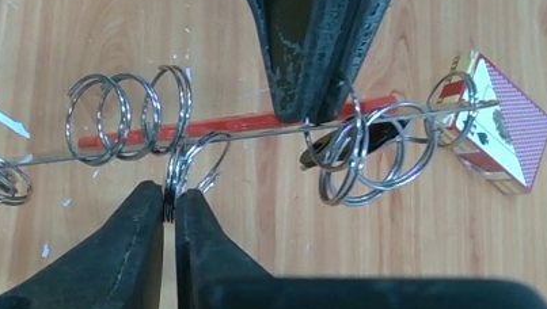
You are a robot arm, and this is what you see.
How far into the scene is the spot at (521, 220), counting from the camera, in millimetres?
475 millimetres
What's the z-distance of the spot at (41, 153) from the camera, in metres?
0.286 metres
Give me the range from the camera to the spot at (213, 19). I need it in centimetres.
34.5 centimetres
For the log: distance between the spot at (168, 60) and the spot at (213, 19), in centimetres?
4.0 centimetres
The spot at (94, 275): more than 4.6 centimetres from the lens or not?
yes
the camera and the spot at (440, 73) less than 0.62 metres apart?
yes
